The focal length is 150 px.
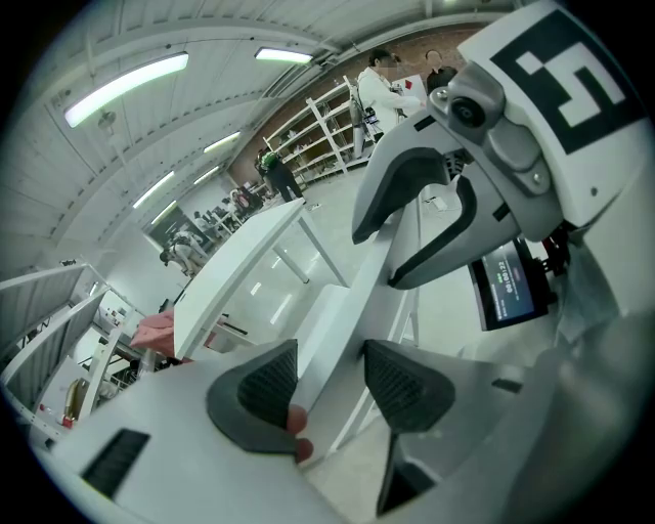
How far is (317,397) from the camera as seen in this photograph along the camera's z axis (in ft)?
0.275

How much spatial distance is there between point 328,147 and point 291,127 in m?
1.384

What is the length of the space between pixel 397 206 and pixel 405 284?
7.2cm

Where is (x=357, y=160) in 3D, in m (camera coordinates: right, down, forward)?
(0.746, -2.624, 3.502)

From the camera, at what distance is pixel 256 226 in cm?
77.1

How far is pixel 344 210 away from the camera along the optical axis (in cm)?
222.0

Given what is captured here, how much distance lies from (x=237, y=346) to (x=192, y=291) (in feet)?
3.372

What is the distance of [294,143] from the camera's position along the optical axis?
3.957 meters

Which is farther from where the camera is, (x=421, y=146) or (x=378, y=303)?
(x=378, y=303)

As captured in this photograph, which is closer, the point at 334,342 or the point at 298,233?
the point at 334,342

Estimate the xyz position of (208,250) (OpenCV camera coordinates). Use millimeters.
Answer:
(-4380, -435, 4780)

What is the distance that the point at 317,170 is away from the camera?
13.722 feet

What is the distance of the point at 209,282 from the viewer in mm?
576

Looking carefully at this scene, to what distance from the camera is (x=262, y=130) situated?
380.6cm

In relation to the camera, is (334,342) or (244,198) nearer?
(334,342)

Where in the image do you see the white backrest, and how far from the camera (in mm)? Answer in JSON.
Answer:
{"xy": [349, 307], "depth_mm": 117}

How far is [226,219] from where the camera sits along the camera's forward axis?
4558 millimetres

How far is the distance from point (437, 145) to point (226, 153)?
24.316 feet
